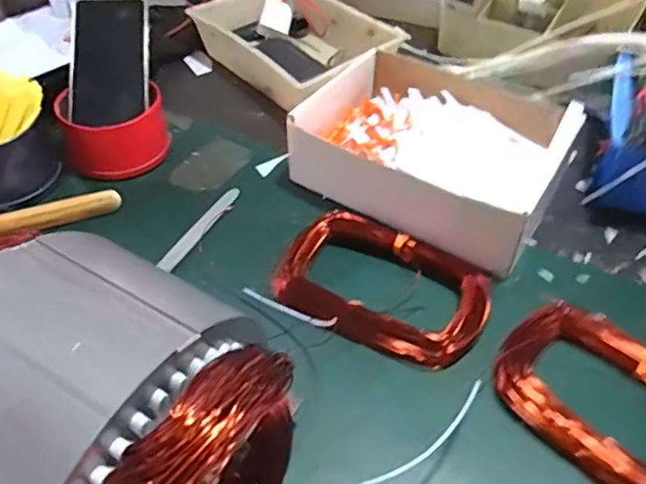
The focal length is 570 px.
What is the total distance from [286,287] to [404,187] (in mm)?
137

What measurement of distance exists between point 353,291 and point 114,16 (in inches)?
15.36

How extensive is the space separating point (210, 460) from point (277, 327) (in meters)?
0.231

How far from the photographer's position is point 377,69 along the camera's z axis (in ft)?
2.074

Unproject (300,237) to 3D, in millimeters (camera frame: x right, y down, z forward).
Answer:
(-20, -5, 519)

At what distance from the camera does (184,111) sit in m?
0.684

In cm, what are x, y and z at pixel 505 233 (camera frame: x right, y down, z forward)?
(15.3, -0.8, 47.7)

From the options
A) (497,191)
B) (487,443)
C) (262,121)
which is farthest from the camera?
(262,121)

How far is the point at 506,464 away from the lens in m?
0.399

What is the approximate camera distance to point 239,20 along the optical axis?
2.579 feet

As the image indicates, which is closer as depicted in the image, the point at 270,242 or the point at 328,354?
the point at 328,354

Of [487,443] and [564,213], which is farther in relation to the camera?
[564,213]

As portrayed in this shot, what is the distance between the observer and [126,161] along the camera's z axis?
0.584m

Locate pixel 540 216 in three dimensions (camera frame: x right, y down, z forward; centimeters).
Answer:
(21.6, -2.6, 56.3)

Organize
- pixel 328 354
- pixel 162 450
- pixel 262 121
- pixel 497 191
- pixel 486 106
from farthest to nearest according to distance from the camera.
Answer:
pixel 262 121, pixel 486 106, pixel 497 191, pixel 328 354, pixel 162 450

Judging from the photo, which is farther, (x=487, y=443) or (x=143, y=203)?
(x=143, y=203)

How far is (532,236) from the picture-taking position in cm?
54.4

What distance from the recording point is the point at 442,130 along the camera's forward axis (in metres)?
0.589

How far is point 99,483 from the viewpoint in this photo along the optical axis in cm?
21.6

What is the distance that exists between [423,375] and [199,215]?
26.1 cm

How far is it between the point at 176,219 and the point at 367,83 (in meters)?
0.260

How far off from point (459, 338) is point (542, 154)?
226 mm

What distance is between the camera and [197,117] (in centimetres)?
68.1
